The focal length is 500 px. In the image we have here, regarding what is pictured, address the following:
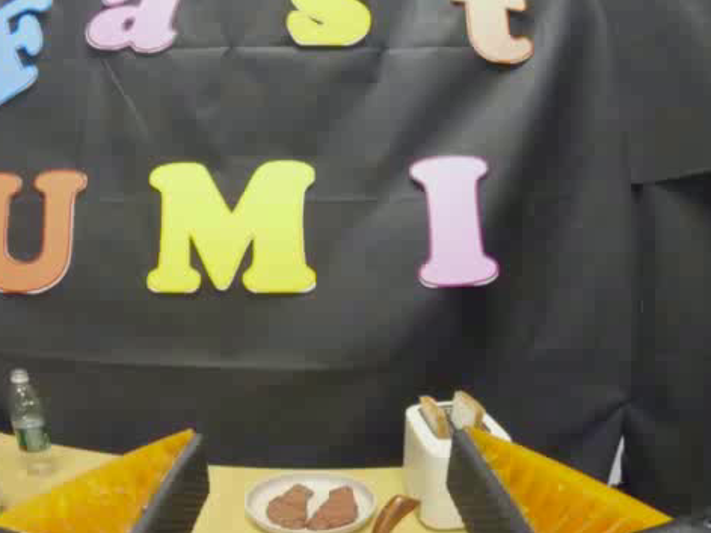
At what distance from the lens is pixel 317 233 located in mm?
1003

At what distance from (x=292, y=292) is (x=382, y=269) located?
0.635 ft

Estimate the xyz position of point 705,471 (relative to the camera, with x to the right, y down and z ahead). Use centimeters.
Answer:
(71.6, 47.4, 70.5)

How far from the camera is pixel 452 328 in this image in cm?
100.1

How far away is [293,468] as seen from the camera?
96.7 cm

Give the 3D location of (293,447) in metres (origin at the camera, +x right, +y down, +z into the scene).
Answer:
(-0.127, 0.442, 0.971)

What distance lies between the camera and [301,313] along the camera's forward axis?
0.99 m

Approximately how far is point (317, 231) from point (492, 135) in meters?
0.46

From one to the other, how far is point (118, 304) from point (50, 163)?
1.305ft

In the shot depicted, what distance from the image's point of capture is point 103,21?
3.055 ft

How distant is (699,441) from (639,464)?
7.89 inches

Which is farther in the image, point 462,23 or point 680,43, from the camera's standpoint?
point 462,23

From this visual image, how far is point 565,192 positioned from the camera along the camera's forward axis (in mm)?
1029

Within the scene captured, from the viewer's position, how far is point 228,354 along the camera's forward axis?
968 millimetres

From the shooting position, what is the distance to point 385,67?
1030 mm

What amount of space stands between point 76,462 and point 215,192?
2.307 feet

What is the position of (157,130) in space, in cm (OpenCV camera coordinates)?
(-43.6, -34.1, 97.5)

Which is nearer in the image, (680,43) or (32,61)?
(680,43)

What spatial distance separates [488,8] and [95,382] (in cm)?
138.8

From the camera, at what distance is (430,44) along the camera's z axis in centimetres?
103.5
